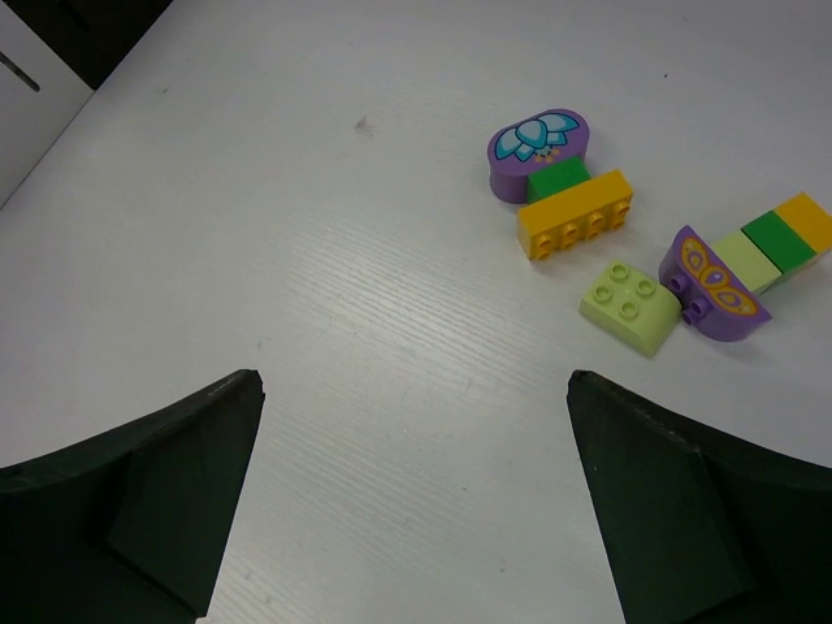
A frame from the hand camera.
Would it be wrong to say the gripper is to the left of the light green lego at 625,302 in the wrist camera image?
No.
If a level laser beam moves upward across the image from its bottom, which of the yellow-orange brick at 593,207 or the light green lego at 625,302 does it cross first?
The light green lego.
If the robot's rightward approach in the camera view was meant to end in line with the dark green brick at 564,174, which error did it make, overshot or stopped short?
Stopped short.
